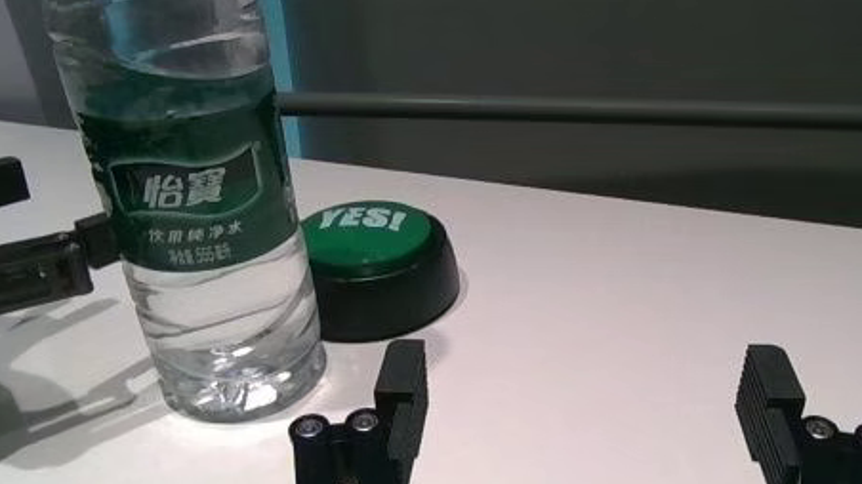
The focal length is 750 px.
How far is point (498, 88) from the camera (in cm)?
93.8
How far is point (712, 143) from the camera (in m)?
0.921
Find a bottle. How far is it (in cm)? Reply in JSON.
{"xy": [151, 6], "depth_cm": 21.0}
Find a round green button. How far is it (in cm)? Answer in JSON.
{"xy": [353, 239], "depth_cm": 33.4}
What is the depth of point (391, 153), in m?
1.002
